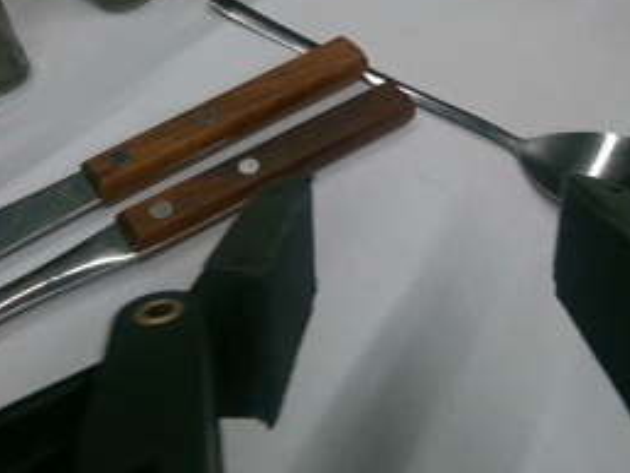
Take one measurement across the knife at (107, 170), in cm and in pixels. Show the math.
Real span ≈ 1.3 cm
Edges: (100, 155), (121, 197)
Span in pixels = √((121 - 100)² + (197 - 155)²) = 47 px
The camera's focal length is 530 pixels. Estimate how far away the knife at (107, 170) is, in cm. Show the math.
Distance = focal length × real span / span in pixels = 530 × 1.3 / 47 = 14.7 cm
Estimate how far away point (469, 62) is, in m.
0.215
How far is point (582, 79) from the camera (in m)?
0.219
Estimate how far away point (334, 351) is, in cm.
13.6
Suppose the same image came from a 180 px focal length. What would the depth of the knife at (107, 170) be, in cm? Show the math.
Distance = focal length × real span / span in pixels = 180 × 1.3 / 47 = 5.0 cm
